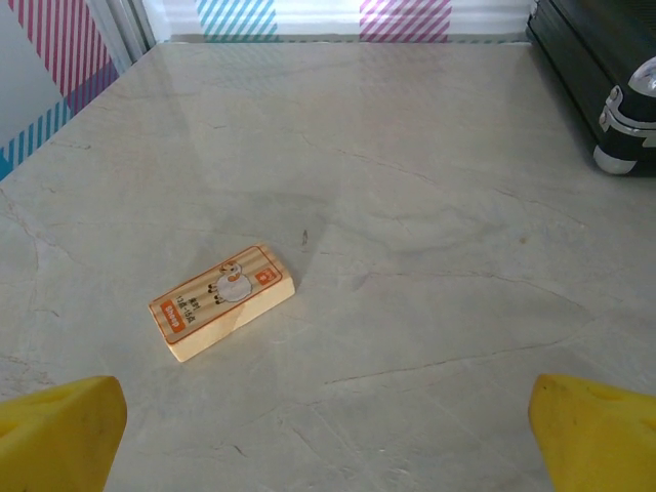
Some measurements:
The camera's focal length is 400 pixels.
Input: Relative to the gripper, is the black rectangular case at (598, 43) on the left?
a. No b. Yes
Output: a. No
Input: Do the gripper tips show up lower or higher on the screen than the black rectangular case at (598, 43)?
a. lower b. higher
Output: a. lower
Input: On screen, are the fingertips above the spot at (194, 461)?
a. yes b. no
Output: a. yes
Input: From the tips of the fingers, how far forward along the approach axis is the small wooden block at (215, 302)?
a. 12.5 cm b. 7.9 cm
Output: b. 7.9 cm
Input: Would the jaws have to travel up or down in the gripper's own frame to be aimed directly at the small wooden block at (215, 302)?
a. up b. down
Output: b. down
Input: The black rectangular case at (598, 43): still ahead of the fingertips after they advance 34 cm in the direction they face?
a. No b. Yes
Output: a. No
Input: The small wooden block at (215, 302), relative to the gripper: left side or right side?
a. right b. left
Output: b. left
